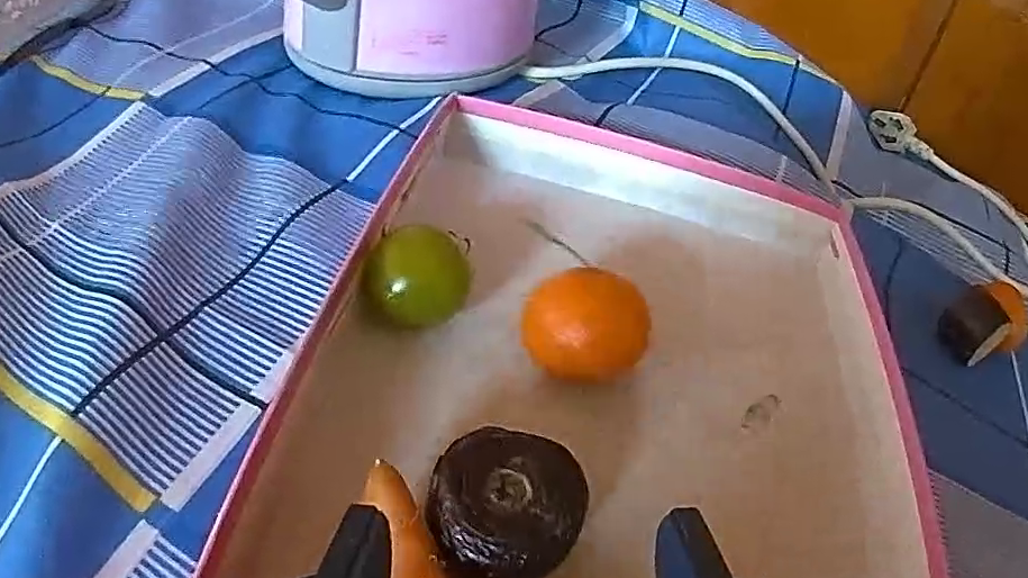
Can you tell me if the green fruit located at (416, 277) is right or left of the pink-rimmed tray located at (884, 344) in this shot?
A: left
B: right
A
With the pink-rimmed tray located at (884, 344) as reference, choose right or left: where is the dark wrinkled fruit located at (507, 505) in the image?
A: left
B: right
A
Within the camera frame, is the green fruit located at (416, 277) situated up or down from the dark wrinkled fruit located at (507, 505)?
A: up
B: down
A
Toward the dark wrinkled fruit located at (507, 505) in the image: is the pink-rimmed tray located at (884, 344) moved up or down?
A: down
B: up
A
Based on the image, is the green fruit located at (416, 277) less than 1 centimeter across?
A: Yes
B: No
B
